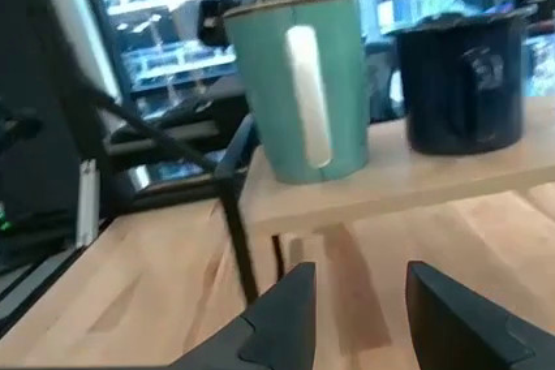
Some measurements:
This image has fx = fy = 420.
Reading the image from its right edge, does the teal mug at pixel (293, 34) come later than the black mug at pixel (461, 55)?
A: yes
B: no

A: yes

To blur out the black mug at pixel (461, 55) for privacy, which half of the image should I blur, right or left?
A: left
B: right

B: right

